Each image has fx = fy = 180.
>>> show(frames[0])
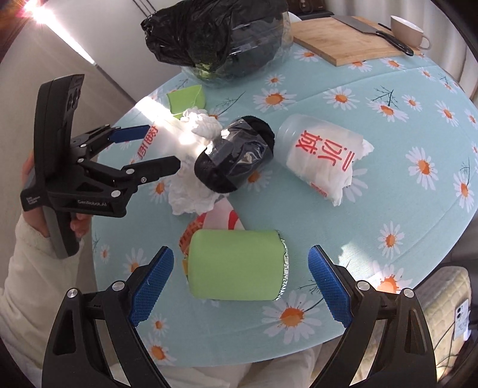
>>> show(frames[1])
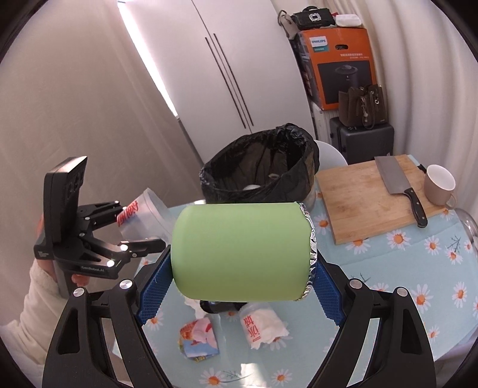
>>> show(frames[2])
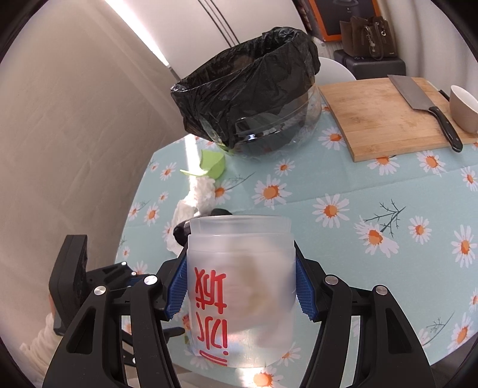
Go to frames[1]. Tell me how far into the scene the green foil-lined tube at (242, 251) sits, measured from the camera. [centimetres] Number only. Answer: 9.4
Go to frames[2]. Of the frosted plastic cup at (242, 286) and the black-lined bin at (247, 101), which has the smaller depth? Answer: frosted plastic cup
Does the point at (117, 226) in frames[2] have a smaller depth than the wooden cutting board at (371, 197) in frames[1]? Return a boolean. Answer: False
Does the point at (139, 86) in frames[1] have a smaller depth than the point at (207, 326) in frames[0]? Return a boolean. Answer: False
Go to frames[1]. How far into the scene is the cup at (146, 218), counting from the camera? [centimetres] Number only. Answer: 18.4
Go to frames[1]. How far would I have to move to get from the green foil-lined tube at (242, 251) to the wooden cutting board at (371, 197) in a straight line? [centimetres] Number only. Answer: 43.7
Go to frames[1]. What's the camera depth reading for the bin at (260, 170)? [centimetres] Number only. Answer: 52.8
